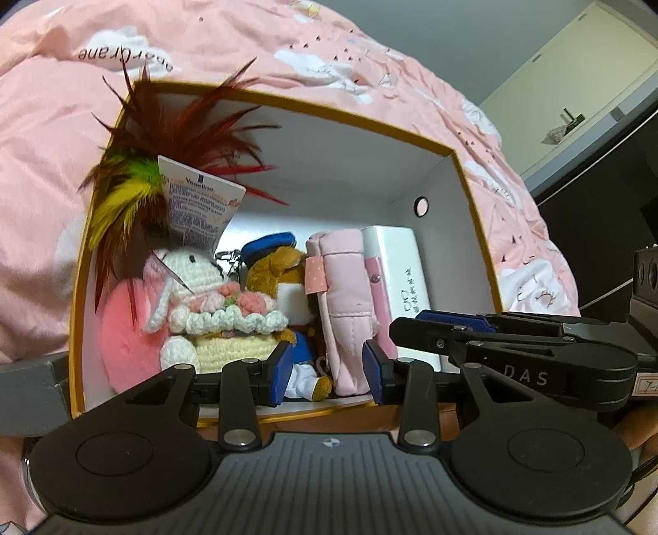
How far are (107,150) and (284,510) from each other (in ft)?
0.643

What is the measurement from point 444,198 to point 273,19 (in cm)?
57.1

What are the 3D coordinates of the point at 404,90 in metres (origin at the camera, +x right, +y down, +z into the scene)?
(0.221, -0.562, 0.790)

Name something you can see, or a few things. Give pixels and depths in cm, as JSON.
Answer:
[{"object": "open box", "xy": [442, 199], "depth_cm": 30.3}, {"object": "white crocheted bunny", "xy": [198, 284], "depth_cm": 18.5}, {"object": "printed white card", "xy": [198, 206], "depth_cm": 18.6}, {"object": "brown plush bear", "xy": [272, 268], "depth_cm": 21.3}, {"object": "quilted pink pouch", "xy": [346, 288], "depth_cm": 20.3}, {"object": "pink heart cushion", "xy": [123, 329], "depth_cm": 14.8}]

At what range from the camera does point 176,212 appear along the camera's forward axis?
19.1cm

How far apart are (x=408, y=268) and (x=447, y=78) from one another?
7.987 feet

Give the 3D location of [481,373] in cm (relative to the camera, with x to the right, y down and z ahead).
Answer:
(4.8, 3.1, 8.6)

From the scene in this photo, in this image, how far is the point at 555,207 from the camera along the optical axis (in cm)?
171.8

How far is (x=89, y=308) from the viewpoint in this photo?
12.9 cm

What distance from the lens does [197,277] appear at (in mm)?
188

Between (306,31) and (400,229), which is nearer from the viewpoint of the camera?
(400,229)

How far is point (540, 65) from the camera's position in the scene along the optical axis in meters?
1.606

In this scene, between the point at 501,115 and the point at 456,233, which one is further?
the point at 501,115

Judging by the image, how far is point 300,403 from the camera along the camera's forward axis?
192 mm

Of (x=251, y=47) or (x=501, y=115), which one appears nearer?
(x=251, y=47)

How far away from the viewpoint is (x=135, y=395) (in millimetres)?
72

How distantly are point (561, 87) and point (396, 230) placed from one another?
8.088 feet

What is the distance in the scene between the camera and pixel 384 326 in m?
0.226
